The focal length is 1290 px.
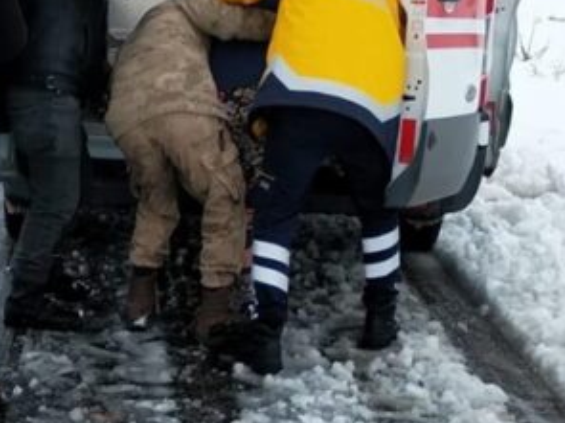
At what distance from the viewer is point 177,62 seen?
5226 millimetres

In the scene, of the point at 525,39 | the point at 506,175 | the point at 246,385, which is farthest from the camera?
the point at 525,39

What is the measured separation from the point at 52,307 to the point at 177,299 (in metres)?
0.64

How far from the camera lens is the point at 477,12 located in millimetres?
5409

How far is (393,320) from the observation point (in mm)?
5391

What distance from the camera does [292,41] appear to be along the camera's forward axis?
192 inches

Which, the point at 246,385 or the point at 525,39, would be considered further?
the point at 525,39

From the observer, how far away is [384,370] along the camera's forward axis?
505 cm

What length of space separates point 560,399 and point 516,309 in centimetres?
91

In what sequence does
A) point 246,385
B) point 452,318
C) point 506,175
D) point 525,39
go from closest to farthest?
point 246,385 → point 452,318 → point 506,175 → point 525,39

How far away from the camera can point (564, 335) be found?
5.47 m

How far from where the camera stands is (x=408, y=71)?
4996 mm

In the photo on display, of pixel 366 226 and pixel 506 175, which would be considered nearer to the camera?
pixel 366 226

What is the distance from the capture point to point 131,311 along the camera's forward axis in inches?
215

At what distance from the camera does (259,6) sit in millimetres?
5296

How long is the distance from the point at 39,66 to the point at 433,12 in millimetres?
1554

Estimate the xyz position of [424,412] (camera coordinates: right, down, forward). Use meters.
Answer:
(0.50, 0.72, 4.67)

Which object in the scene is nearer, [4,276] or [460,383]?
[460,383]

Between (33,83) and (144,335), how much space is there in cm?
114

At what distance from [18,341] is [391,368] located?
151 cm

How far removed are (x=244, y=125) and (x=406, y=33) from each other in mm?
789

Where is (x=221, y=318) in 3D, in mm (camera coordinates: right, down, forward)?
(-249, 438, 5269)

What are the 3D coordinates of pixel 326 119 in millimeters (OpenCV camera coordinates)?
(161, -341, 4871)
